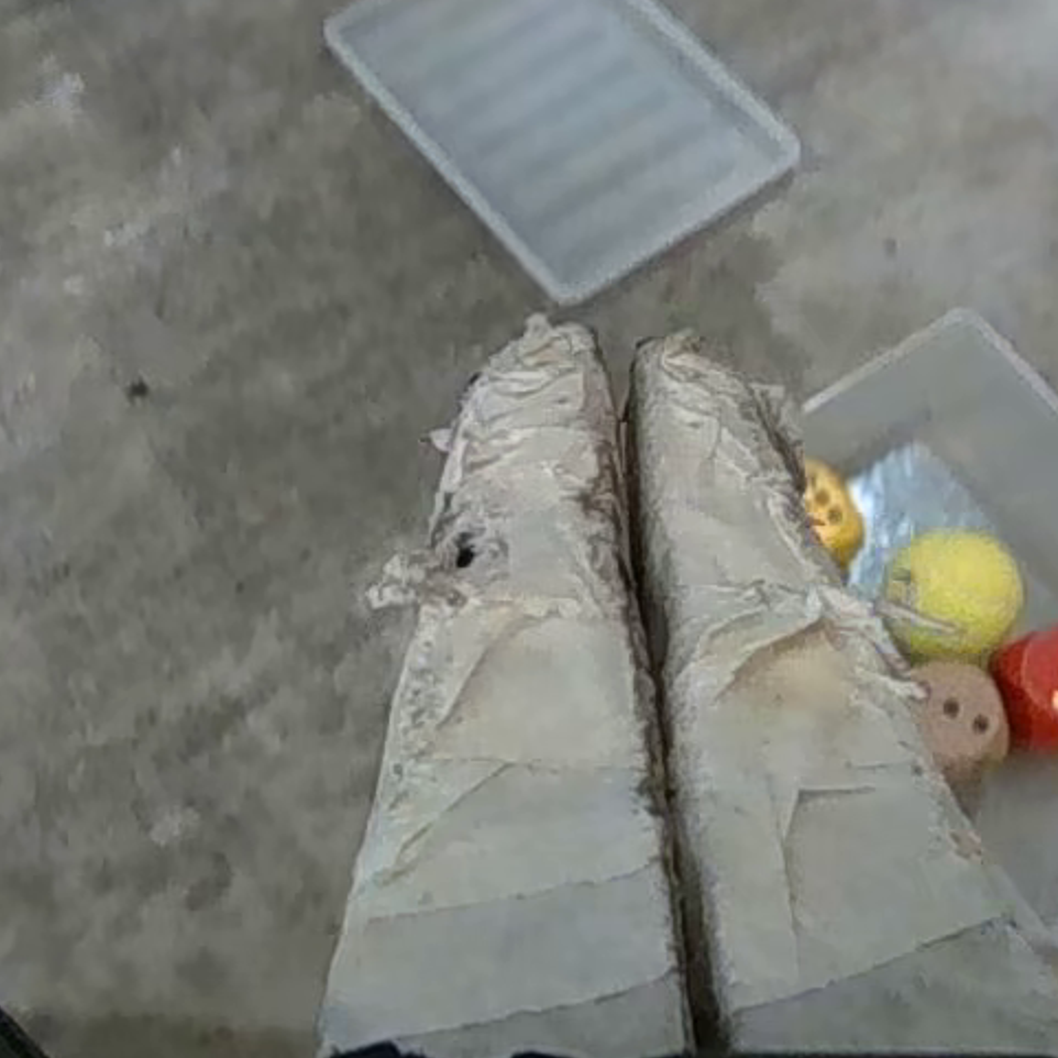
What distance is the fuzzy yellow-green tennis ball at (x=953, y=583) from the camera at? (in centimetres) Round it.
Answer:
67 centimetres
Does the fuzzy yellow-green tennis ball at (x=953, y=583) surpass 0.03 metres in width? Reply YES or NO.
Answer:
YES
